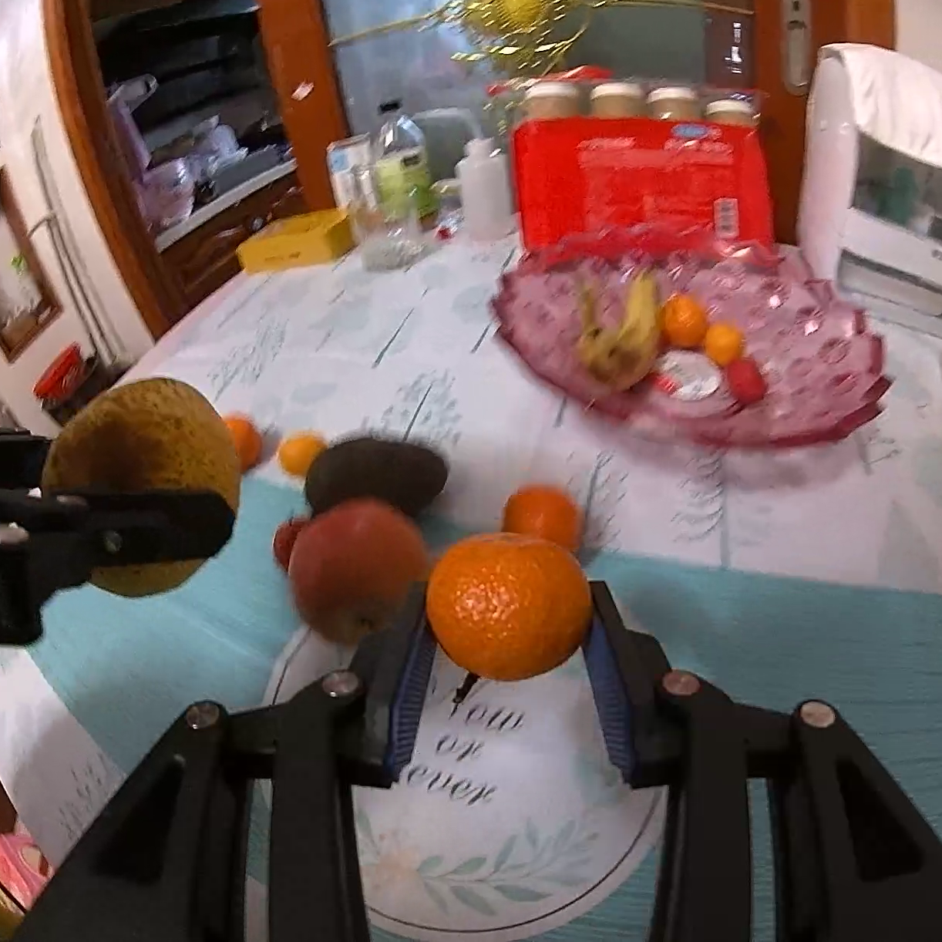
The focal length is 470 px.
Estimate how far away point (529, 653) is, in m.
0.092
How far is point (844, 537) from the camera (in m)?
0.228
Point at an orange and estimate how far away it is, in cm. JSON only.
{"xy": [508, 602], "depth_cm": 9.4}
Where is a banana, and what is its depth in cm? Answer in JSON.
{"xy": [620, 355], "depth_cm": 27.4}
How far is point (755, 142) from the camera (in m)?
0.358
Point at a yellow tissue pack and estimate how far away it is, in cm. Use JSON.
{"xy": [320, 237], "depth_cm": 53.3}
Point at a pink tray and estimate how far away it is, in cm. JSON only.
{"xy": [821, 362], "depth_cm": 27.9}
